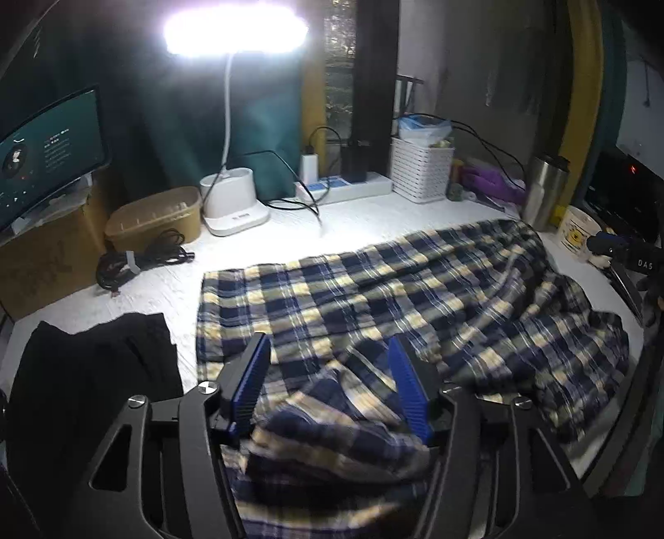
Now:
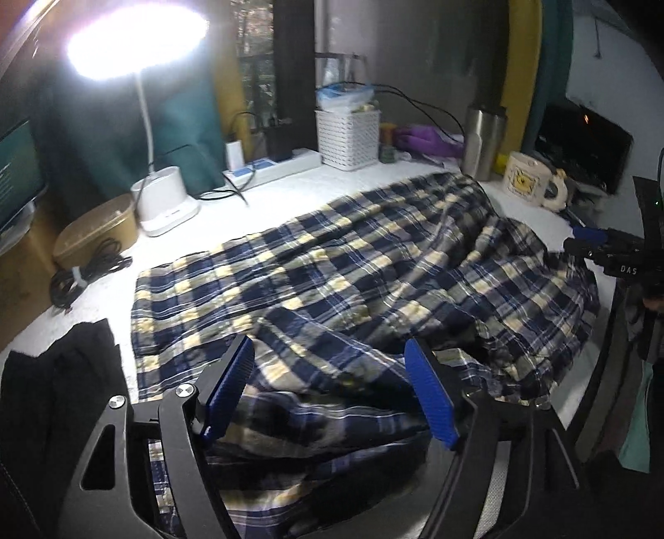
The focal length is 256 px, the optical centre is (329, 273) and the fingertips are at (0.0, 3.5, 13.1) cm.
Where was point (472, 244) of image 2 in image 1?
[532, 297]
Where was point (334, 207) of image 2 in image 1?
[410, 241]
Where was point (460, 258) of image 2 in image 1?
[520, 309]
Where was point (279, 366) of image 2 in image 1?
[368, 397]
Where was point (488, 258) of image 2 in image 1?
[544, 312]
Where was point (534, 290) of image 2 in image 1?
[579, 347]
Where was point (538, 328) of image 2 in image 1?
[578, 382]
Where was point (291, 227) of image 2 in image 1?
[369, 255]
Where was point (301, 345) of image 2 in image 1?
[391, 379]
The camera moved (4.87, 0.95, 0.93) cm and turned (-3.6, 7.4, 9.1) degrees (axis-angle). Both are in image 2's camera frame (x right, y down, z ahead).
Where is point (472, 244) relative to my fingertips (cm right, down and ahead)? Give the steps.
Match in image 1: (532, 297)
Lens distortion: too large to triangulate
Depth: about 25.1 cm
Right of the camera: about 15.9 cm
Down from the camera: about -3.3 cm
From the fingertips = (right, down, depth) - fingertips = (15.9, -3.3, 25.1) - (0.0, 3.5, 13.1) = (15.9, -6.8, 12.0) cm
Between the fingers? no
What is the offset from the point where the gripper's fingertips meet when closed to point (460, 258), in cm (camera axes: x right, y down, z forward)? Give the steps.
Match in image 1: (520, 309)
Lens distortion: too large to triangulate
Depth: about 23.2 cm
Right of the camera: about 13.0 cm
Down from the camera: about -1.5 cm
From the fingertips = (right, down, depth) - fingertips = (13.0, -1.5, 23.2) - (0.0, 3.5, 13.1) = (13.0, -5.0, 10.1) cm
Between the fingers? no
